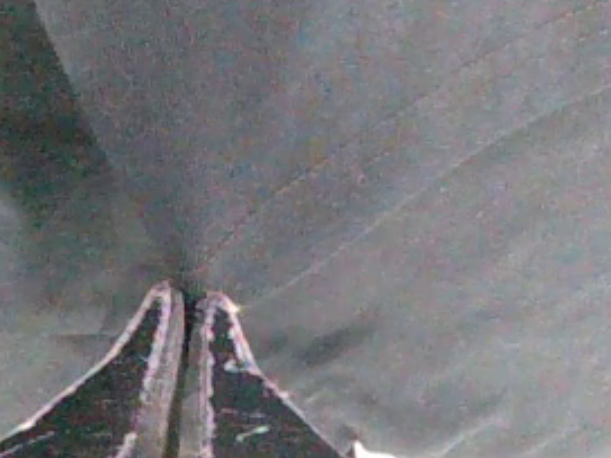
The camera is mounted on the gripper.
From where the picture was taken, the point at <106, 223> is about 7.2 inches away.
From where the picture was taken, the point at <398, 443> is about 10.1 inches away.
From where the picture was taken, the point at <183, 79> is about 6.8 inches away.
From where the picture was taken, the point at <349, 126> is about 7.5 inches away.
From where the picture was taken, the point at <99, 450> is about 3.2 inches away.
From where the picture was taken, the point at <198, 328> is about 4.9 inches away.
